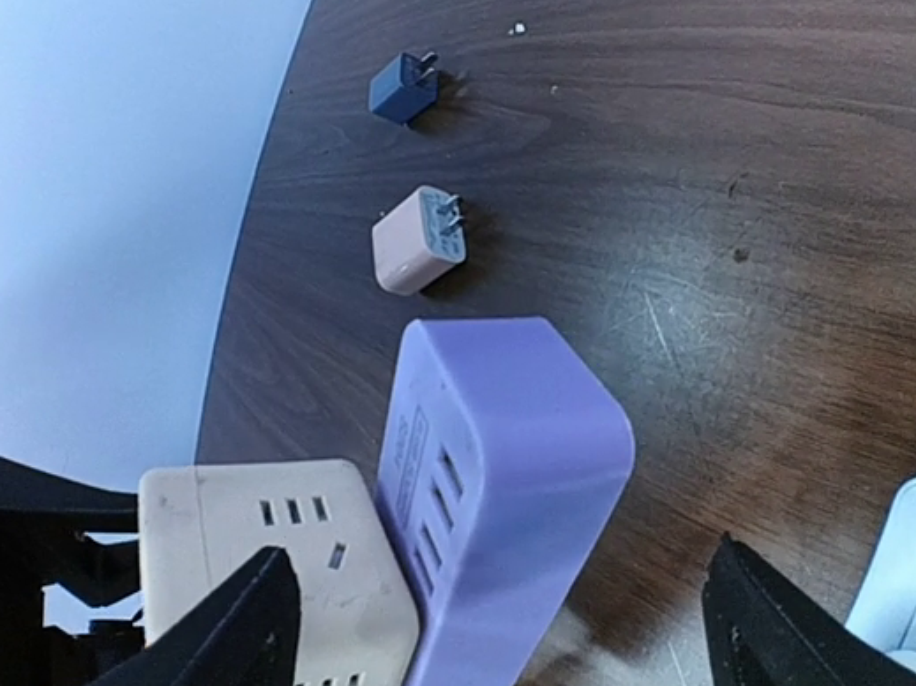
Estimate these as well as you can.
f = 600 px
1. What direction, left or right, puts the gripper in line with the white plug at (207, 515)? Tell me briefly.
Left!
2. What's the approach-axis offset to the white plug at (207, 515) from the fingertips? I need it in m. Tell me briefly.
Roughly 0.020 m ahead of the tips.
